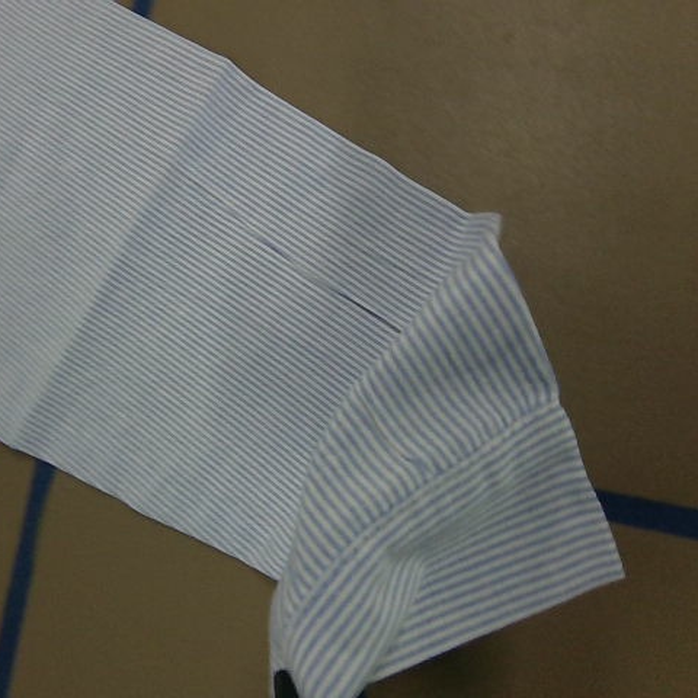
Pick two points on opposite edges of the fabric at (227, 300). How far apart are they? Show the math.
True span ≈ 16.9 cm
Opposite edges: (93, 484), (344, 140)
Span in pixels = √((344 - 93)² + (484 - 140)²) = 426 px
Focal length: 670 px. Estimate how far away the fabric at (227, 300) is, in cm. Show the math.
Distance from the camera = focal length × true span / span in pixels = 670 × 16.9 / 426 = 26.6 cm
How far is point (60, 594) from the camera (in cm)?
26.7
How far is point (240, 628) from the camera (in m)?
0.248
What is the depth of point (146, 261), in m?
0.278
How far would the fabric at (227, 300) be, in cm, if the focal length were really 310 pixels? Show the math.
Distance from the camera = focal length × true span / span in pixels = 310 × 16.9 / 426 = 12.3 cm
